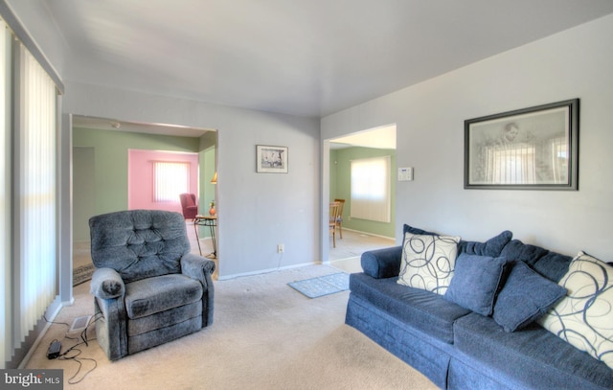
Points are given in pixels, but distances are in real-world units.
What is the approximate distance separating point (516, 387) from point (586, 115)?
1.76 m

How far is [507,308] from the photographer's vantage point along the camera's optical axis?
170 centimetres

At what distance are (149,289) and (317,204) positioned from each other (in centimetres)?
284

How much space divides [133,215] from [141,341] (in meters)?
1.11

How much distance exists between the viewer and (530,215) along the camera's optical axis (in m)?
2.21

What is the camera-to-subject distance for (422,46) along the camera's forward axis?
2242 mm

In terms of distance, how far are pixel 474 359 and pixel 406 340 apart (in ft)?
1.56

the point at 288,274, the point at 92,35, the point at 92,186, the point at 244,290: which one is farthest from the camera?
the point at 92,186

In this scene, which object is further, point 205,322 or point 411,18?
point 205,322

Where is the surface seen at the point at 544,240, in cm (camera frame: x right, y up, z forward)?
(176, -33, 213)

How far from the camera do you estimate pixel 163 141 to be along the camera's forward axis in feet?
20.4

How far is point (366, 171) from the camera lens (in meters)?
7.35

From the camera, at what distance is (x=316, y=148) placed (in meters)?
4.61

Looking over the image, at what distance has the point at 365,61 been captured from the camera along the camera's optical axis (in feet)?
8.30

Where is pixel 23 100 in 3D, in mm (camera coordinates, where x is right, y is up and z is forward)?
(-1822, 610, 1852)

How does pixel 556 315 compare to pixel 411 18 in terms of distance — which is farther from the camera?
pixel 411 18

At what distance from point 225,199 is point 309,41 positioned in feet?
7.81

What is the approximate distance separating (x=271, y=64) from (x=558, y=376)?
2.79m

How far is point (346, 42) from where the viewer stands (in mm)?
2193

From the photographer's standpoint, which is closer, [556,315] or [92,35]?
[556,315]

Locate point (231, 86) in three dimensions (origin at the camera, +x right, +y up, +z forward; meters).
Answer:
(-0.83, 1.19, 3.16)

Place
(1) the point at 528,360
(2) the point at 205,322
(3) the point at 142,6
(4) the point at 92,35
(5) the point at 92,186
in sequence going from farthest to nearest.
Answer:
(5) the point at 92,186, (2) the point at 205,322, (4) the point at 92,35, (3) the point at 142,6, (1) the point at 528,360

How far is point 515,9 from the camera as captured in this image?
5.77ft
